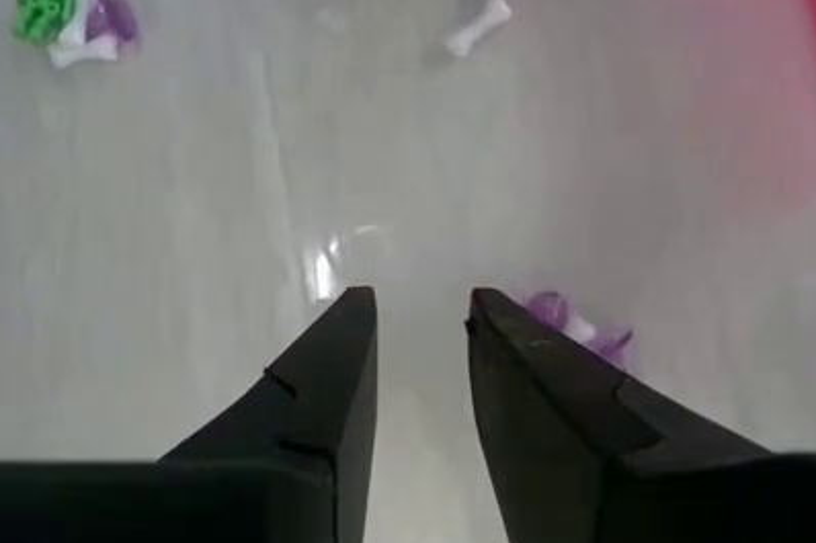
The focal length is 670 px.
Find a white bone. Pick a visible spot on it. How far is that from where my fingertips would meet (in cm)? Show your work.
Where the fingertips would meet: at (439, 327), depth ≈ 10.9 cm
White bone: at (497, 13), depth ≈ 22.5 cm
Forward = object depth − fingertip depth = 22.5 − 10.9 = 11.6 cm
Right of the fingertips ≈ 3.1 cm
Down from the fingertips ≈ -8.6 cm
Straight-line distance = √(forward² + right² + down²) = √(11.6² + 3.1² + (-8.6)²) = 14.8 cm
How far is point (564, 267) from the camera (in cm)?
21.5
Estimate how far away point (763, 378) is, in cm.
20.6
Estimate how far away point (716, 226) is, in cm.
21.2
